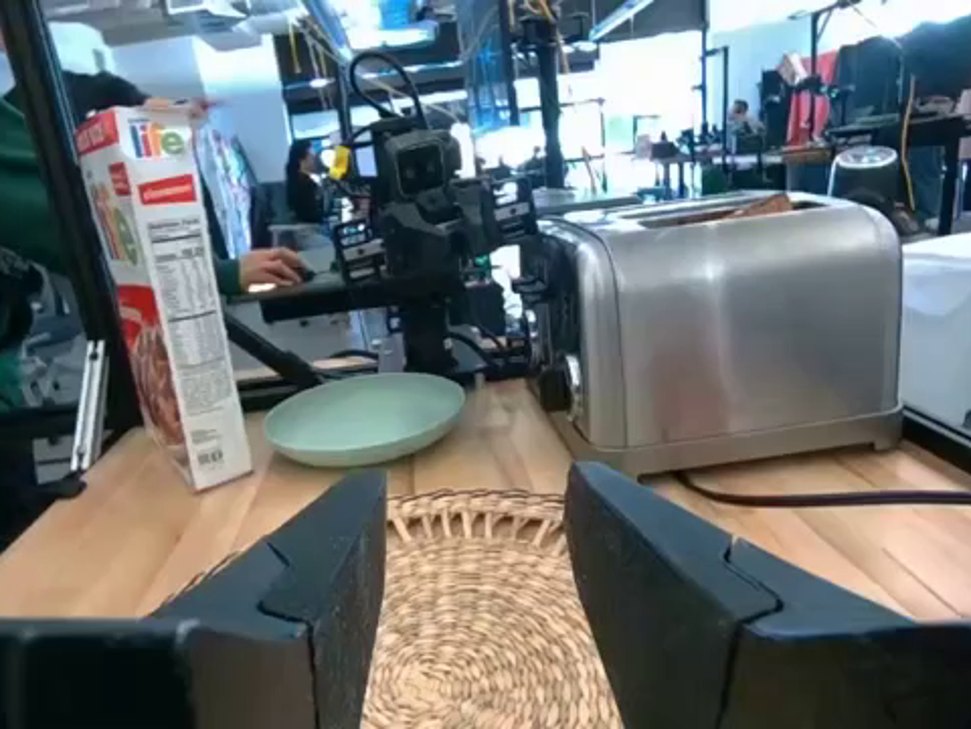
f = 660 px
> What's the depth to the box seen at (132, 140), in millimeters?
499 mm
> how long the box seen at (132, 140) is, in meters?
0.313 m
